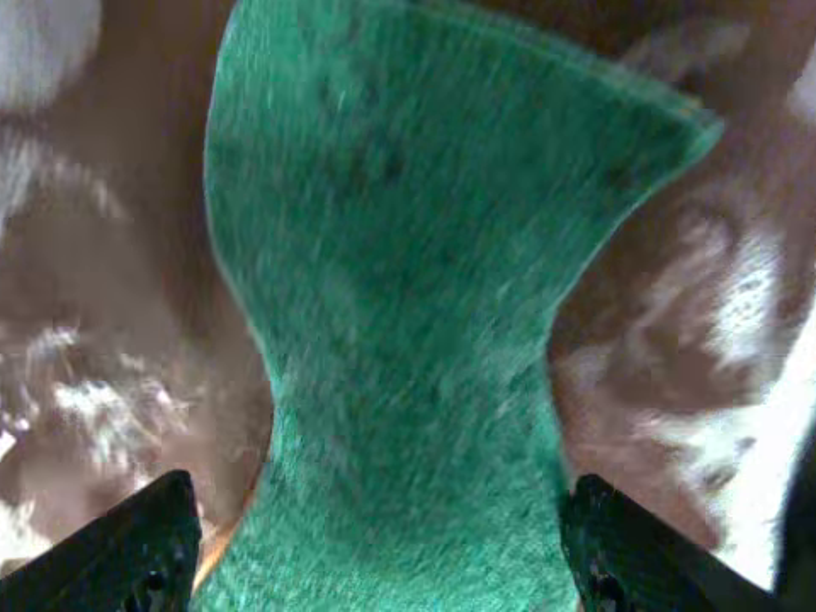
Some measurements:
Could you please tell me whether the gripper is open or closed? It is open.
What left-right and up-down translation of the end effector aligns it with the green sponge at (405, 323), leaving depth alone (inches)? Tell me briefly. About 0.2 in right and 1.0 in up.
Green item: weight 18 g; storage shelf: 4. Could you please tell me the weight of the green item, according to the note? 18 g
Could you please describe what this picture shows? A green, fuzzy-looking piece of material, narrower in the middle, is seen up close between two dark gripper fingertips, with a blurry, shiny brown and whitish surface behind it.
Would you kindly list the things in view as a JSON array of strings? ["green fuzzy material", "two dark gripper fingertips", "shiny brown and whitish surface"]
